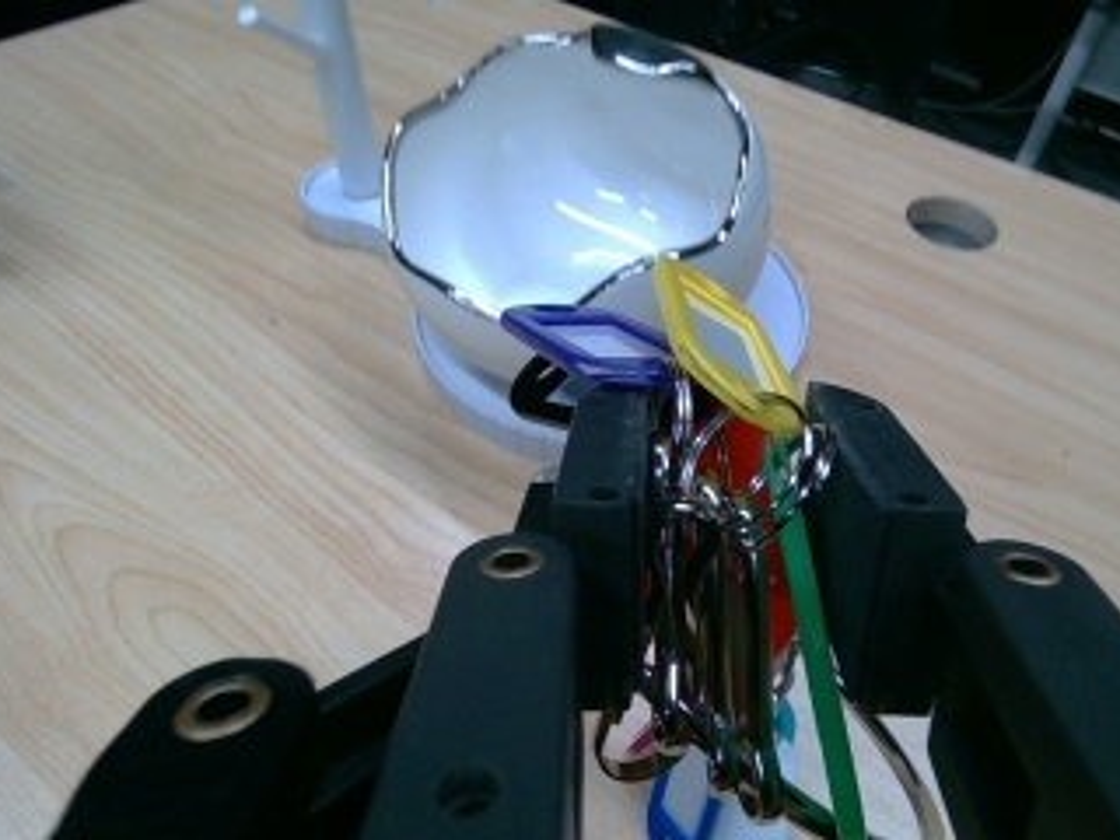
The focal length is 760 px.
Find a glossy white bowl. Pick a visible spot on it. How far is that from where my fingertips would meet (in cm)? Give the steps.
Where the fingertips would meet: pixel (723, 464), depth ≈ 11.2 cm
Glossy white bowl: pixel (579, 166), depth ≈ 24.5 cm
Ahead = object depth - fingertip depth = 24.5 - 11.2 = 13.3 cm
Right of the fingertips ≈ -3.6 cm
Down from the fingertips ≈ -8.8 cm
Total distance = √(ahead² + right² + down²) = √(13.3² + (-3.6)² + (-8.8)²) = 16.3 cm
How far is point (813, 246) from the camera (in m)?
0.39
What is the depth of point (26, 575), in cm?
24.2
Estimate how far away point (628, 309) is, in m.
0.22
